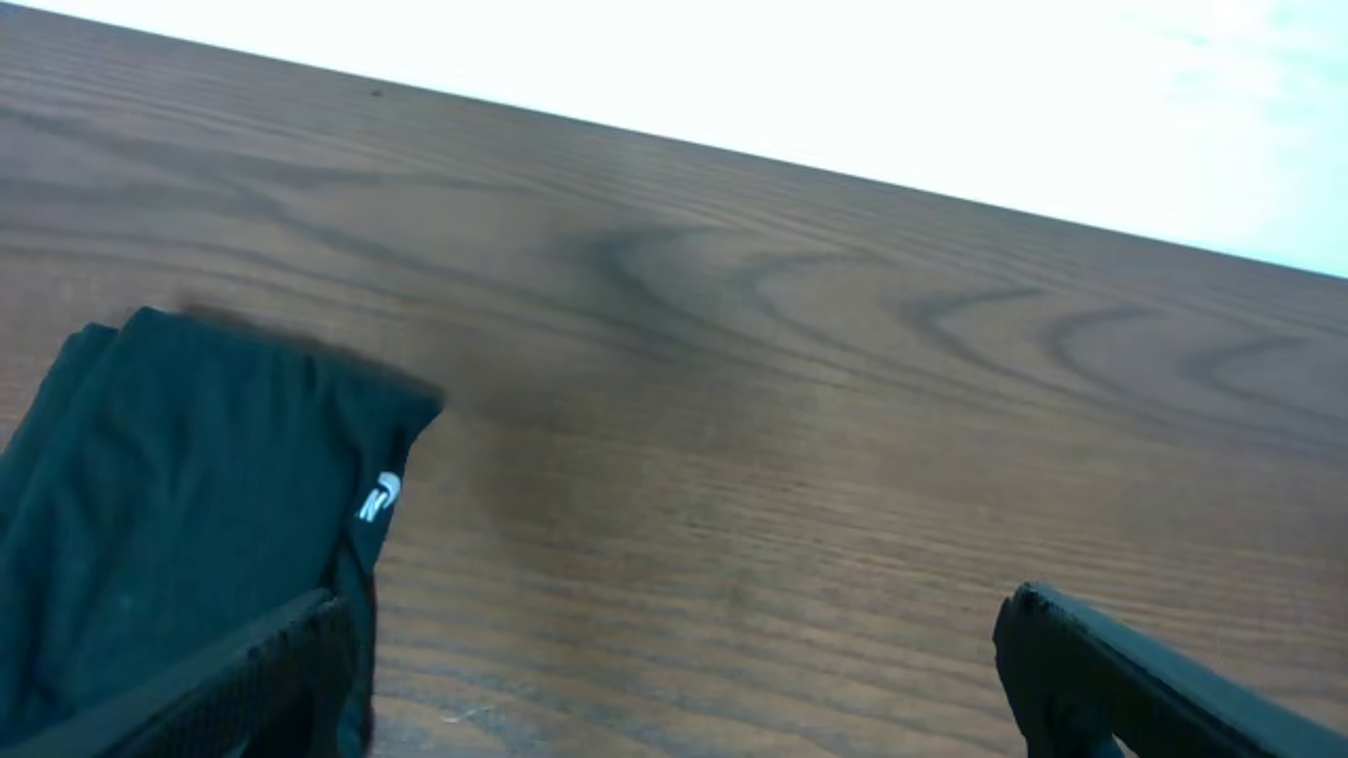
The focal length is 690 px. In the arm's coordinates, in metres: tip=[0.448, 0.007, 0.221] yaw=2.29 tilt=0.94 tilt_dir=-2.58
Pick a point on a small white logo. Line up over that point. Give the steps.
Small white logo: at (380, 500)
Where the gripper would land: (564, 692)
Error right in the picture ~ -0.088 m
Error up in the picture ~ 0.076 m
Picture right, in the arm's axes = (cos(yaw), sin(yaw)) = (cos(2.29), sin(2.29)) = (-0.659, 0.752)
Picture up, in the arm's axes = (-sin(yaw), cos(yaw)) = (-0.752, -0.659)
Move = error right * picture right + error up * picture up = -0.088 * (-0.659, 0.752) + 0.076 * (-0.752, -0.659) = (0.001, -0.116) m
New position = tip + move = (0.448, 0.007) + (0.001, -0.116) = (0.449, -0.109) m
Distance to move = sqrt(0.001**2 + (-0.116)**2) = 0.116 m
Lined up already (within 0.02 m)? 0.116 >= 0.02, so no
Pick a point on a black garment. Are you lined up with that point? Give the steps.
Black garment: at (171, 506)
Where the gripper would land: (564, 692)
Error right in the picture ~ -0.168 m
Error up in the picture ~ 0.066 m
Picture right, in the arm's axes = (cos(yaw), sin(yaw)) = (cos(2.29), sin(2.29)) = (-0.659, 0.752)
Picture up, in the arm's axes = (-sin(yaw), cos(yaw)) = (-0.752, -0.659)
Move = error right * picture right + error up * picture up = -0.168 * (-0.659, 0.752) + 0.066 * (-0.752, -0.659) = (0.061, -0.170) m
New position = tip + move = (0.448, 0.007) + (0.061, -0.170) = (0.509, -0.163) m
Distance to move = sqrt(0.061**2 + (-0.170)**2) = 0.181 m
Lined up (within 0.02 m)? 0.181 >= 0.02, so no
